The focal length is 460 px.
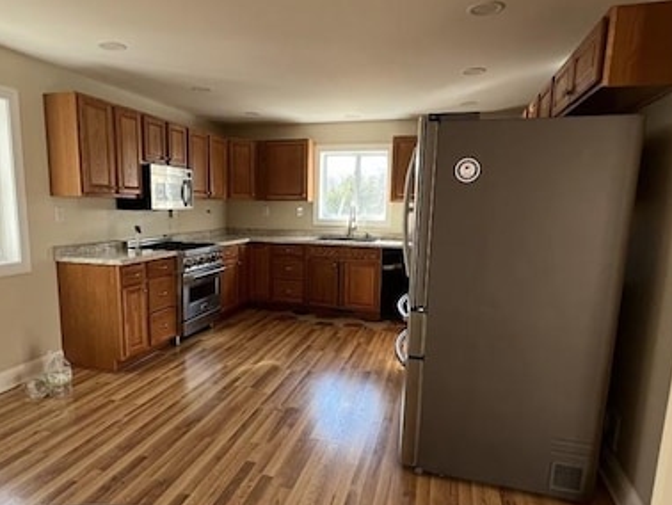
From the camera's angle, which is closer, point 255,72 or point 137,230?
point 255,72

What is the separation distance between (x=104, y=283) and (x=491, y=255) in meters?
2.83

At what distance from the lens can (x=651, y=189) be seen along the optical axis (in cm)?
222

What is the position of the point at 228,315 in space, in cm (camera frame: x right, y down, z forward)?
(-131, 77, 536)

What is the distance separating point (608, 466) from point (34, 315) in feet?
12.6

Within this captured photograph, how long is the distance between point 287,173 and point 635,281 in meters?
4.35

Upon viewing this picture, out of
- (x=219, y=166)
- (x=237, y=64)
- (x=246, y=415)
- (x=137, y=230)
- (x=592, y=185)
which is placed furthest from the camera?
(x=219, y=166)

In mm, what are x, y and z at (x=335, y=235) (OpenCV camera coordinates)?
(-50, -206, 6154)

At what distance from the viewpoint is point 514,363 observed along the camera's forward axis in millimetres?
2181

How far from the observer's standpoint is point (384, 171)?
6.10 metres

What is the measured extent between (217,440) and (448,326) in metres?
1.47

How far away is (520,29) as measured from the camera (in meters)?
2.90

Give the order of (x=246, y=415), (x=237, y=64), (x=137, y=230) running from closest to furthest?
(x=246, y=415)
(x=237, y=64)
(x=137, y=230)

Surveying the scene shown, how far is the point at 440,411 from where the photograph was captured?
229 centimetres

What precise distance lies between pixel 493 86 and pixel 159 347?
12.5 ft

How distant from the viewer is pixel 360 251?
5419 millimetres

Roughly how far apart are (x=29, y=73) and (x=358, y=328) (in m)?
3.81

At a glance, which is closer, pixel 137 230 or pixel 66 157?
pixel 66 157

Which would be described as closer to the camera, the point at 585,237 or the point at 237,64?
the point at 585,237

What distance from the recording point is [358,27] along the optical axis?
2811 mm

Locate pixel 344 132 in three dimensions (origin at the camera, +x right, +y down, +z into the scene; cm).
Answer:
(6, -154, 612)

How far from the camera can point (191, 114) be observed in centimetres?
552

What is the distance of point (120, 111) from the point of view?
382cm
